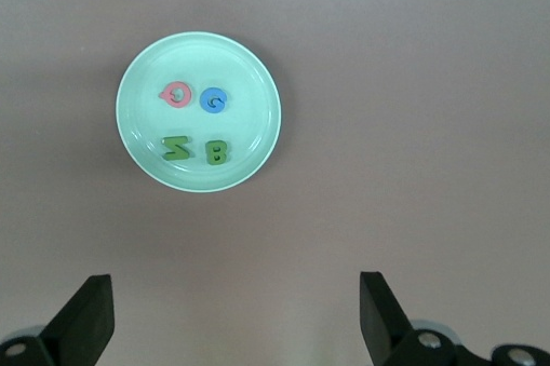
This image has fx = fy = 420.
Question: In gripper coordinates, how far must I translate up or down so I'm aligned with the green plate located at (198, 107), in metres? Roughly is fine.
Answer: Up 0.04 metres.

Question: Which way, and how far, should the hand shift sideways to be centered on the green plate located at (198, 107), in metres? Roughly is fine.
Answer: Left 0.07 metres.

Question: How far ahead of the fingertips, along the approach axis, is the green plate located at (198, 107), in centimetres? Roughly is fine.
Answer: ~37 centimetres.

